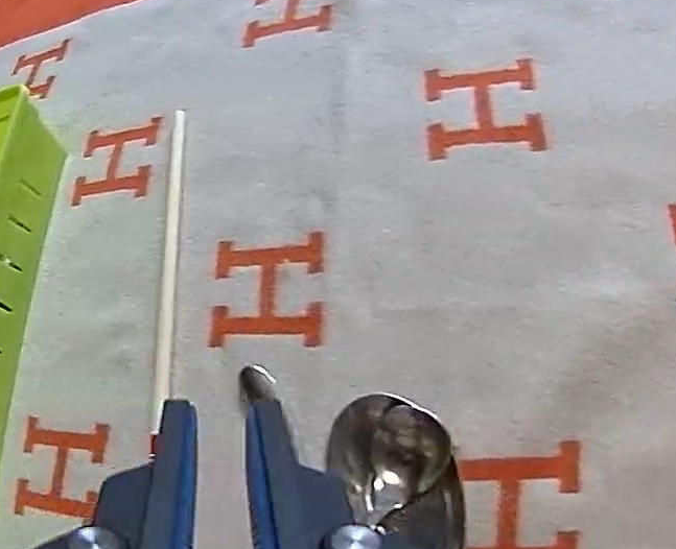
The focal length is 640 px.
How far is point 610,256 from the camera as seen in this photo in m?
0.20

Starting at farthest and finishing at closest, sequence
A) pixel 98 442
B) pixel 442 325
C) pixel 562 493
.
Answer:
pixel 98 442, pixel 442 325, pixel 562 493

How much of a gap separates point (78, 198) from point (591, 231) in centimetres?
23.1

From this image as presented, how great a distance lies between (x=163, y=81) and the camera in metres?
0.31

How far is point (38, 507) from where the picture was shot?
0.23m

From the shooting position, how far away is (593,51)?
23.6 cm

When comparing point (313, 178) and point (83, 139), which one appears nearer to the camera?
point (313, 178)

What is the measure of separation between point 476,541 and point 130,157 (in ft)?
0.75

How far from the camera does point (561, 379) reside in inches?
7.69

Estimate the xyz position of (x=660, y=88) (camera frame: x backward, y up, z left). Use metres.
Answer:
(-0.221, 0.070, -0.129)

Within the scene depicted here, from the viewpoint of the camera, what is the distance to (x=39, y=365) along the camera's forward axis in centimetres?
26.1

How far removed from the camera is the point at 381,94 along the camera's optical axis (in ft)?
0.85

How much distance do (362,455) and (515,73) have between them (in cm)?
15.8

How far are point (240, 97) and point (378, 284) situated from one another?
117 millimetres

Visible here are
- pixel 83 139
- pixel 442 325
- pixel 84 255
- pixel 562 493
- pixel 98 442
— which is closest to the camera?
pixel 562 493

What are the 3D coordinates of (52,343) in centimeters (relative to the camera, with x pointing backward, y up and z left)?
(-26.3, -3.2, 12.6)

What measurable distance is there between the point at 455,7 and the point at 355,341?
0.510ft

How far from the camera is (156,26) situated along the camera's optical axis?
0.33 metres

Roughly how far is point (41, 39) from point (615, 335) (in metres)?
0.37

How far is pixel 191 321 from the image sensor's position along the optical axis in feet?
0.81

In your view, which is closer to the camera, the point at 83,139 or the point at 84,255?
the point at 84,255

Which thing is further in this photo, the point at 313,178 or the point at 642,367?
the point at 313,178

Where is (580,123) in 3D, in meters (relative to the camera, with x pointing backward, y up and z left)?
(-0.227, 0.055, -0.094)
